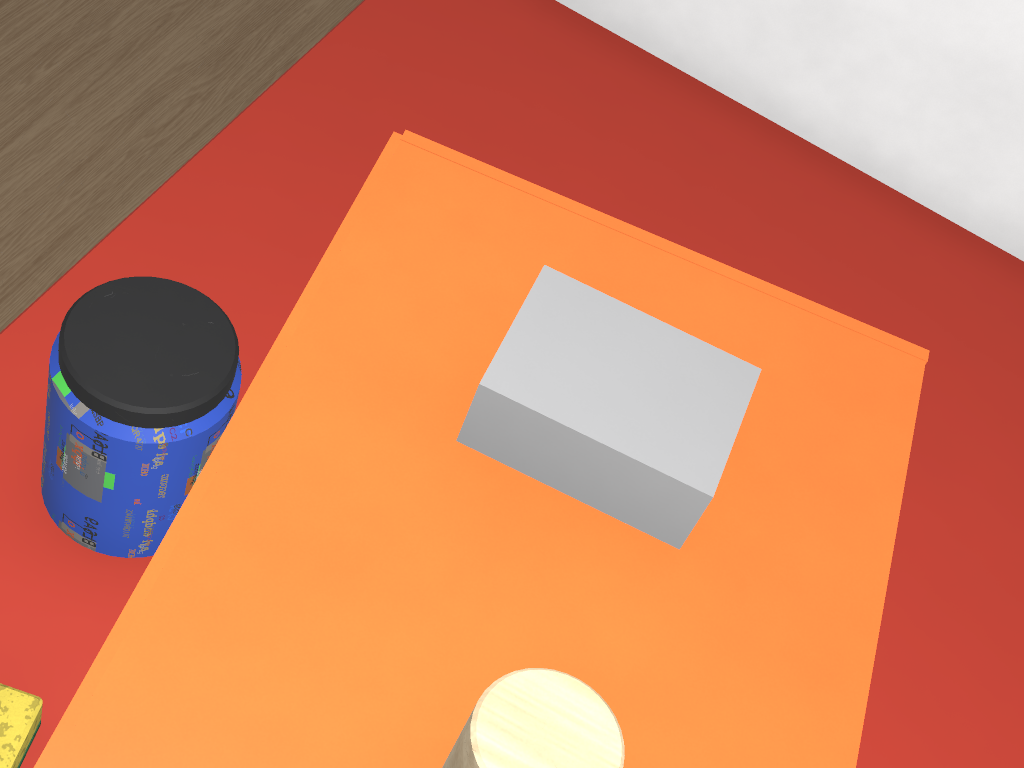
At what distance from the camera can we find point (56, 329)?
90.0 cm

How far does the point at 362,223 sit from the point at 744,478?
15.4 centimetres

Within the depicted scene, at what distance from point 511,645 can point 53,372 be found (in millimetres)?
370

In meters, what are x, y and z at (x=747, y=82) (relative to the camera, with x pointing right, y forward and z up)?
(0.172, 1.173, 0.220)

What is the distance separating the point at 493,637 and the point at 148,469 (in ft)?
1.126

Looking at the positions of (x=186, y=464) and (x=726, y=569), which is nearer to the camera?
(x=726, y=569)

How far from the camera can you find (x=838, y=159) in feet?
3.864

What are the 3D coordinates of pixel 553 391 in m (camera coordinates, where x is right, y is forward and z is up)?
(0.012, 0.483, -0.002)

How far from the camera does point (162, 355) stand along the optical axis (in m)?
0.749

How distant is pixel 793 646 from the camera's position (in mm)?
485

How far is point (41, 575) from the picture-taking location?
80.5 cm

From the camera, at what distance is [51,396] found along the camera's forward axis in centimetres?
75.6

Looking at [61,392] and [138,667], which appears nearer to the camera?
[138,667]

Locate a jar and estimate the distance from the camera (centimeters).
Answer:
(134, 410), 72.8 centimeters

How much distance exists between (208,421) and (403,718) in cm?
34.6

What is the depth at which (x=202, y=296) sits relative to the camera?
0.777 m

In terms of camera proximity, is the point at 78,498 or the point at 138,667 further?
the point at 78,498

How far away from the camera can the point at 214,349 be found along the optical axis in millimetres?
759
